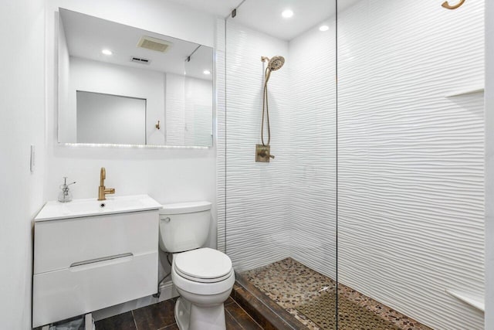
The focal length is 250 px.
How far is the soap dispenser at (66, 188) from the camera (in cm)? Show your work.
Edges: (67, 177), (60, 202)
Actual span: about 16.9 cm
Apparent span = sqrt((67 - 60)^2 + (202 - 177)^2) = 26 px
Distance = focal length * actual span / apparent span = 250 * 16.9 / 26 = 162.5 cm
